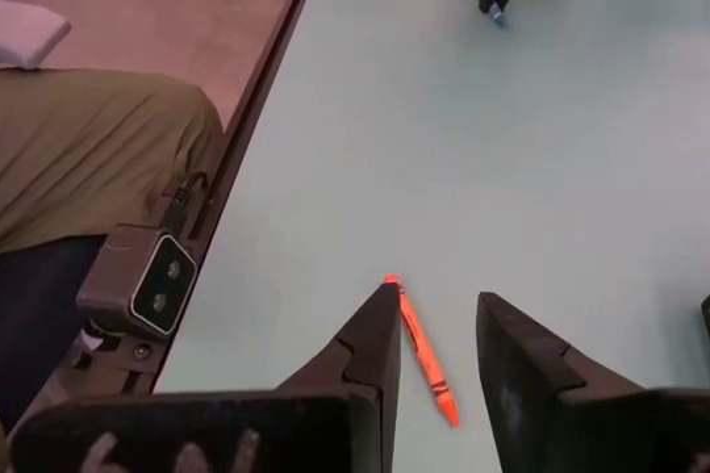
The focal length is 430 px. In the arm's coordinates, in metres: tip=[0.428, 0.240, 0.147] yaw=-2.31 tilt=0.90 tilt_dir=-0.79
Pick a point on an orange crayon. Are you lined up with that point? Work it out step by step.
Orange crayon: at (422, 354)
Going straight down, the gripper lands at: (404, 405)
Error right in the image ≈ 0.010 m
Error up in the image ≈ 0.026 m
Image right, in the arm's axes = (cos(yaw), sin(yaw)) = (cos(-2.31), sin(-2.31)) = (-0.674, -0.739)
Image up, in the arm's axes = (-sin(yaw), cos(yaw)) = (0.739, -0.674)
Move = error right · image right + error up · image up = 0.010 · (-0.674, -0.739) + 0.026 · (0.739, -0.674) = (0.012, -0.025) m
Goal = tip + move = (0.428, 0.240) + (0.012, -0.025) = (0.440, 0.215) m
Length of the move = √(0.012² + (-0.025)²) = 0.028 m
Lined up (within 0.02 m)? 0.028 ≥ 0.02, so no
